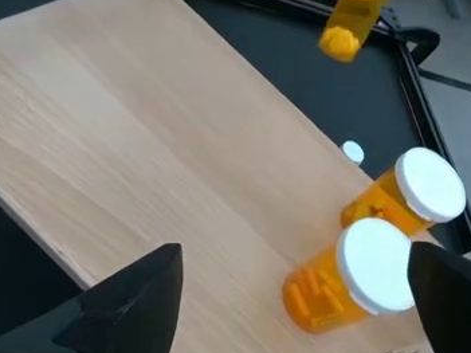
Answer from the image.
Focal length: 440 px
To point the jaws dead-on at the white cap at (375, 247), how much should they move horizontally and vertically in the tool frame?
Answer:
Right: 4.6 centimeters / down: 4.2 centimeters.
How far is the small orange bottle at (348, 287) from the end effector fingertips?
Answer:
9.2 centimeters.
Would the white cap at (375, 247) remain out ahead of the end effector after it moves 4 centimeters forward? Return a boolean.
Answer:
True
